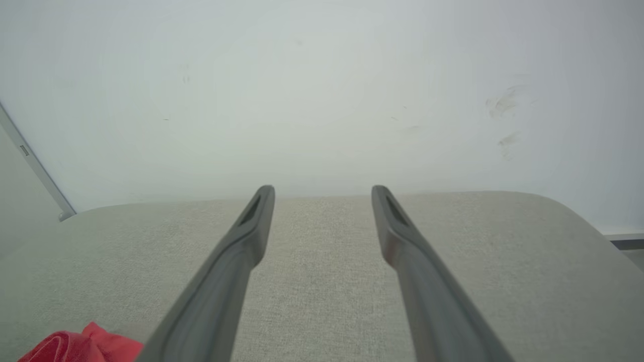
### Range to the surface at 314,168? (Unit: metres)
0.669 metres.

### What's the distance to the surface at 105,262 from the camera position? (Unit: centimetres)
39.4 centimetres.

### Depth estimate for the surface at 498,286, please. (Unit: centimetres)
26.7 centimetres.

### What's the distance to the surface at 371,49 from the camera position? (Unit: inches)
20.3 inches.

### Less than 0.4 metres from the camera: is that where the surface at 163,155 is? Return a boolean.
False

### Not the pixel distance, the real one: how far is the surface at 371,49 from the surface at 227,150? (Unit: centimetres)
44.7 centimetres.

